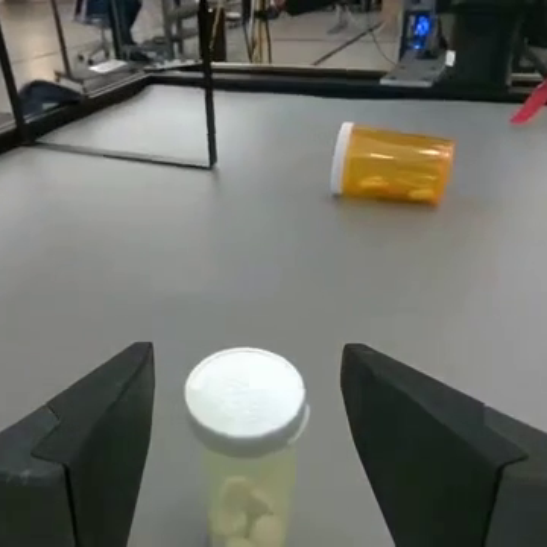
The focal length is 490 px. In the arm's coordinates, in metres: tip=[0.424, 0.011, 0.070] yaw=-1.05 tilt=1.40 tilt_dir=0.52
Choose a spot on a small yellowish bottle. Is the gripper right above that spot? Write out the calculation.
Small yellowish bottle: pixel (242, 442)
Going straight down, the gripper lands at: (250, 371)
Offset right in the picture ≈ -0.003 m
Offset up in the picture ≈ -0.017 m
Picture right, in the arm's axes = (cos(yaw), sin(yaw)) = (cos(-1.05), sin(-1.05)) = (0.498, -0.867)
Picture up, in the arm's axes = (-sin(yaw), cos(yaw)) = (0.867, 0.498)
Move = offset right · picture right + offset up · picture up = -0.003 · (0.498, -0.867) + (-0.017) · (0.867, 0.498) = (-0.016, -0.006) m
Goal = tip + move = (0.424, 0.011) + (-0.016, -0.006) = (0.408, 0.005) m
Distance to move = √((-0.016)² + (-0.006)²) = 0.017 m
Lined up (within 0.02 m)? 0.017 < 0.02, so yes
